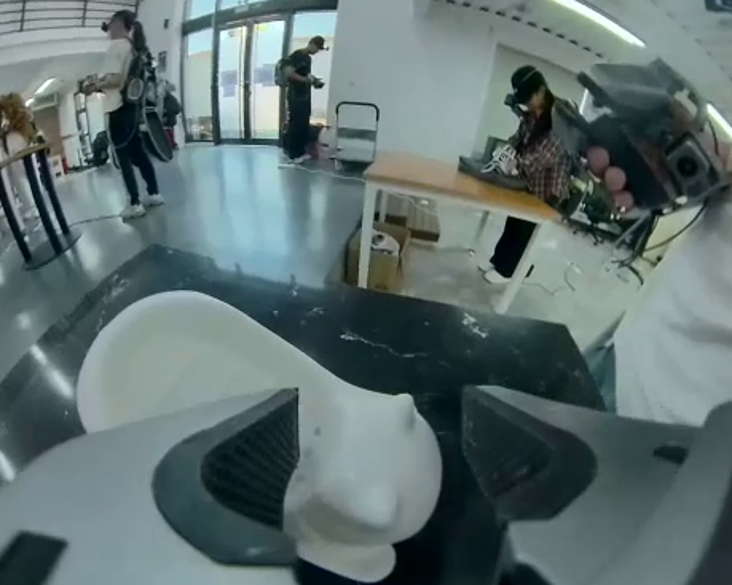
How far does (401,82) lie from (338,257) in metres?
3.033

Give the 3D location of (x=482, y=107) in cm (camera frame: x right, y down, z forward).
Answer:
(161.4, -259.6, 258.2)

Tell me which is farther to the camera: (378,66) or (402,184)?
(378,66)

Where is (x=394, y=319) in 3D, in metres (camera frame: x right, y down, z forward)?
(0.025, 0.024, 0.211)

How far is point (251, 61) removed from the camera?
3.060 metres

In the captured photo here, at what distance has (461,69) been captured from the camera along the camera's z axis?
7.624 feet

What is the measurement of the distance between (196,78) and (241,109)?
127.0cm

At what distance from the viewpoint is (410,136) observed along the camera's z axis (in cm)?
304.2

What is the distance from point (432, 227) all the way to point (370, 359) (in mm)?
2375

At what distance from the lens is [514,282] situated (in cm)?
141.0

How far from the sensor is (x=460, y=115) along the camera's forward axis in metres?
2.722

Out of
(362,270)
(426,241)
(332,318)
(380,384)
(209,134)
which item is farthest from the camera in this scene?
(209,134)

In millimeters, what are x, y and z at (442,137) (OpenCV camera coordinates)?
(1096, -2252, 2974)

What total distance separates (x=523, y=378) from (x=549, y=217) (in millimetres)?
1310

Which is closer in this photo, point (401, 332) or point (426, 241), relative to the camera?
point (401, 332)

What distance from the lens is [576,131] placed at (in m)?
0.111

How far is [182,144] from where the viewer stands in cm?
399.6

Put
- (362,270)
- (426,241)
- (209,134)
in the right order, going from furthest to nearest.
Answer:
1. (209,134)
2. (426,241)
3. (362,270)

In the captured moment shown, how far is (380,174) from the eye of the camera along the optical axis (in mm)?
1109

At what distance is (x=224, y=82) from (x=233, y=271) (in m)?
5.683

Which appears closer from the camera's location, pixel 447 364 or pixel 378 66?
pixel 447 364

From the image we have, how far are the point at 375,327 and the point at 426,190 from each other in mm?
1060

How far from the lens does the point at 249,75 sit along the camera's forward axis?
324.3 cm
